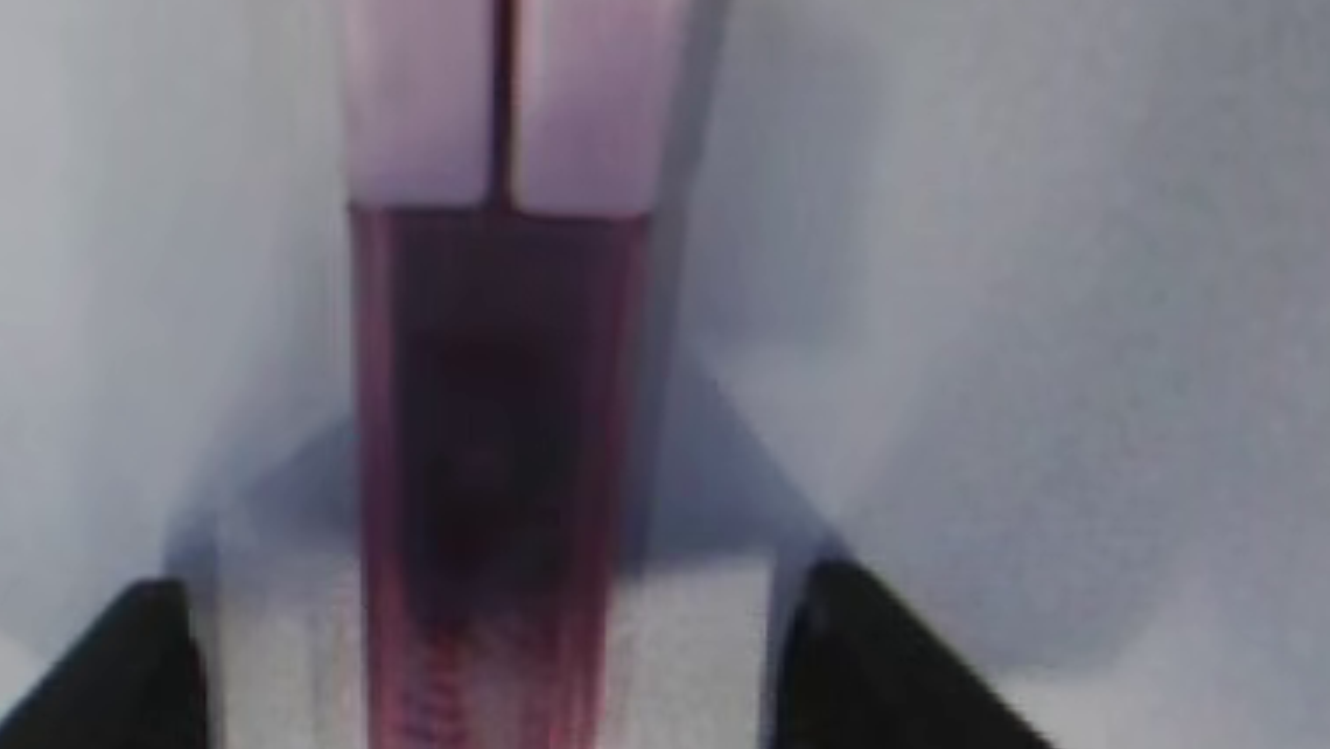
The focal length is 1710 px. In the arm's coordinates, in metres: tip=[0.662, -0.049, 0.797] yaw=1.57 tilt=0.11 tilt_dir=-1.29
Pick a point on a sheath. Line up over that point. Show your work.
Sheath: at (495, 544)
Spot straight below the gripper: (483, 623)
Error right in the picture ≈ 0.002 m
Error up in the picture ≈ 0.010 m
Picture right, in the arm's axes = (cos(yaw), sin(yaw)) = (cos(1.57), sin(1.57)) = (0.001, 1.000)
Picture up, in the arm's axes = (-sin(yaw), cos(yaw)) = (-1.000, 0.001)
Move = error right · picture right + error up · picture up = 0.002 · (0.001, 1.000) + 0.010 · (-1.000, 0.001) = (-0.010, 0.002) m
Goal = tip + move = (0.662, -0.049) + (-0.010, 0.002) = (0.652, -0.047) m
Distance to move = √((-0.010)² + 0.002²) = 0.010 m
Lined up before moving (within 0.02 m)? 0.010 < 0.02, so yes
